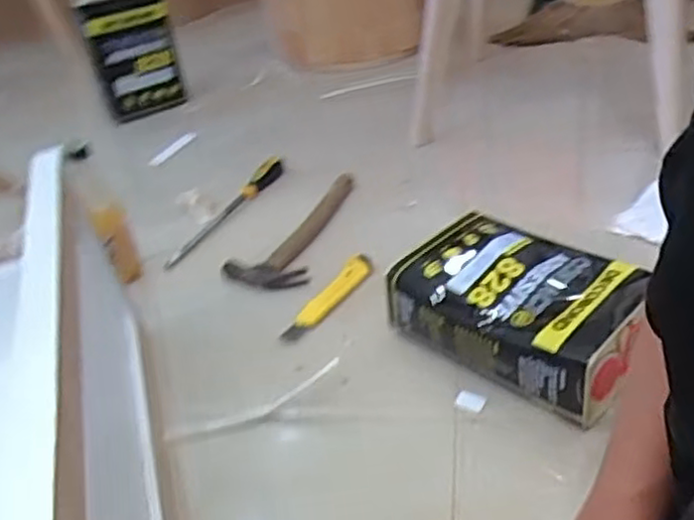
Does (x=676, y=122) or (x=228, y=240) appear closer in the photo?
(x=228, y=240)

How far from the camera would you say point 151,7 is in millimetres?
1388

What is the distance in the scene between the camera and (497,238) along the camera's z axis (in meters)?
0.74

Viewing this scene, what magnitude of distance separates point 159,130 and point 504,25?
0.85m

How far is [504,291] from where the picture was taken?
68.9 centimetres

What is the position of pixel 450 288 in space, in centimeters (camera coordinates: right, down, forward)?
(10.6, 2.9, 70.8)

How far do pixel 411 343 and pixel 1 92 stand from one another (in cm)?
151.0

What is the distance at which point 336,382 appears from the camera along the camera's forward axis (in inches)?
28.68

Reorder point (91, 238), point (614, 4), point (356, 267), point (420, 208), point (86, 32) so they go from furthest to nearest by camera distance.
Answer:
point (614, 4)
point (86, 32)
point (420, 208)
point (356, 267)
point (91, 238)

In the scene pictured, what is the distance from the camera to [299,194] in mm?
1139

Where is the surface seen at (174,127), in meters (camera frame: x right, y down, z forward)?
(-0.355, -0.273, 1.456)

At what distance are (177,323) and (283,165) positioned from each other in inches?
15.16

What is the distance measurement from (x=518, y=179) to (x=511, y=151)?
6.3cm

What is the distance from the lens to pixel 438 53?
1.36 meters

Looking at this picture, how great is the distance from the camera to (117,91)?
143.3 centimetres

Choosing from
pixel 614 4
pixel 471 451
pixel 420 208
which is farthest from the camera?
pixel 614 4

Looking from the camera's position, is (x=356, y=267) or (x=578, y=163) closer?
(x=356, y=267)

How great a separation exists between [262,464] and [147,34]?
40.82 inches

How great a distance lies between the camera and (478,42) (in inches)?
58.77

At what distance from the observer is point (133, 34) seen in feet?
4.58

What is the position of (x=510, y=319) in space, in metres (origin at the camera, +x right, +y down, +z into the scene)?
(0.158, 0.057, 0.661)

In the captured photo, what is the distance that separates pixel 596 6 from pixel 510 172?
50.9 cm

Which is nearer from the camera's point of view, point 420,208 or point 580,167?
point 420,208
